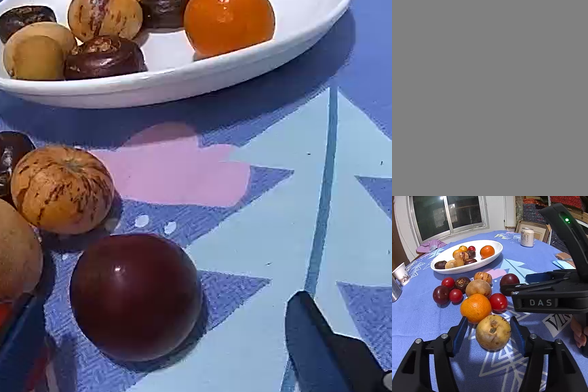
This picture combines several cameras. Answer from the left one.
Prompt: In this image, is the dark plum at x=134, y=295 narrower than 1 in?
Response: No.

